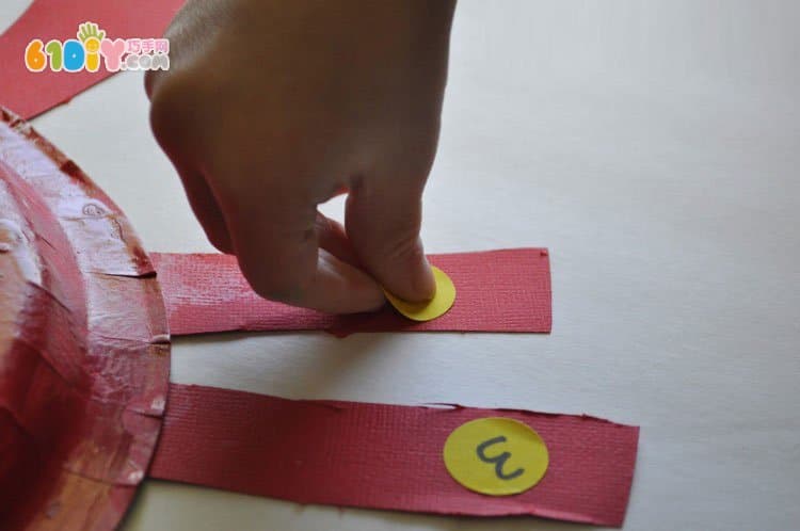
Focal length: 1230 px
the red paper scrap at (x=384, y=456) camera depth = 224 mm.
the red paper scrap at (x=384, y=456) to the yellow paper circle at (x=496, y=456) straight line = 21 mm.
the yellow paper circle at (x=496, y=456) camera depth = 225 mm.
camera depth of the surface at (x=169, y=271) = 253 mm.
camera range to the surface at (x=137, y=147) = 278 mm.
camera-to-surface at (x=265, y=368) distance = 238 mm.
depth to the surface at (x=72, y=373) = 224 mm.
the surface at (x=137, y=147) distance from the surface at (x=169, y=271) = 40 mm.
